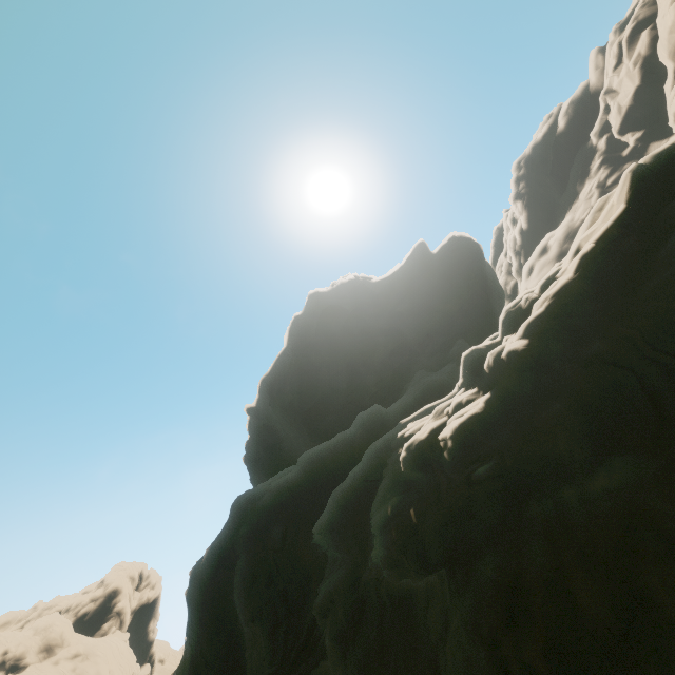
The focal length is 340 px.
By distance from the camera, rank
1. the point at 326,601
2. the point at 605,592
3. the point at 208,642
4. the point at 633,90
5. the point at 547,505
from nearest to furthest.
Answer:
1. the point at 605,592
2. the point at 547,505
3. the point at 326,601
4. the point at 208,642
5. the point at 633,90

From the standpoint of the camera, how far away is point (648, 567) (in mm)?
8062

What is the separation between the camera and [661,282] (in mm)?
9039

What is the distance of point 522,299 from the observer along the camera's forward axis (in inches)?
535

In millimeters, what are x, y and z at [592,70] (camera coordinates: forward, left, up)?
(70938, -53536, 56196)

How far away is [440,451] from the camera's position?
12812mm

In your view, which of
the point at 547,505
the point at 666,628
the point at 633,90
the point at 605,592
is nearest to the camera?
the point at 666,628

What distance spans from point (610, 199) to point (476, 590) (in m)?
13.6

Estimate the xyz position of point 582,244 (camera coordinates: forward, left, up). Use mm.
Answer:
(11703, -8503, 3237)

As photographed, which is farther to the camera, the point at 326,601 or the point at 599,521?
the point at 326,601

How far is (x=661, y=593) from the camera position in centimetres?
761

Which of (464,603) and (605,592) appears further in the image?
(464,603)

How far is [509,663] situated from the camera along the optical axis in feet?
28.4

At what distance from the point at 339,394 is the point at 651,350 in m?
32.2

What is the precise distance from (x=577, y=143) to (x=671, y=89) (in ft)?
132

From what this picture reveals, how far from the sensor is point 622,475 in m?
9.94

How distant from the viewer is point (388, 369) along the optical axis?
4056cm

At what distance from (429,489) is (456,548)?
2311 millimetres

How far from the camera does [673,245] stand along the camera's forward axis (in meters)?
8.99

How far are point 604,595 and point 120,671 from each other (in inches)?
4470

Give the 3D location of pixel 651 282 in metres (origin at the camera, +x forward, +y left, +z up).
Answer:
(9.41, -8.75, 1.54)

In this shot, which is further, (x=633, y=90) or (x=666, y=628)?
(x=633, y=90)

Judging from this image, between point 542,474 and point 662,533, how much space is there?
3167 mm
